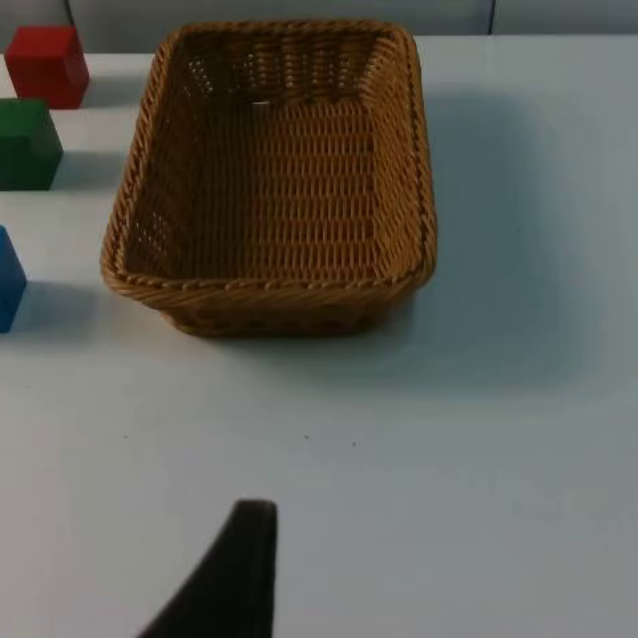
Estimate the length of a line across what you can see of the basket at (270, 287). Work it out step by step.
Real span ≈ 20.0 cm
Opposite edges: (122, 178), (432, 178)
Span in pixels = 432 - 122 = 310 px
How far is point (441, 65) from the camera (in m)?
0.726
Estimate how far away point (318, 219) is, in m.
0.584
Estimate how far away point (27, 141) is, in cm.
59.5
